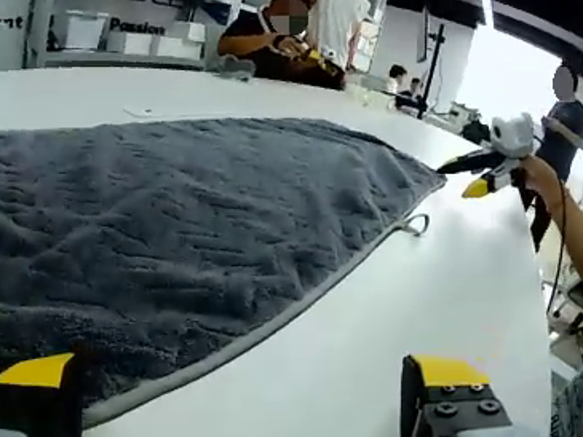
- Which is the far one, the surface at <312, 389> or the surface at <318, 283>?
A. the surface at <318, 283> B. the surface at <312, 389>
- A
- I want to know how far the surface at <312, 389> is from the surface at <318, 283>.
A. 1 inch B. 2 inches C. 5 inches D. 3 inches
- D
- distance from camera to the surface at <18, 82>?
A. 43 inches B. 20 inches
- B
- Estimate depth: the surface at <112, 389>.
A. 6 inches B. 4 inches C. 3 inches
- B
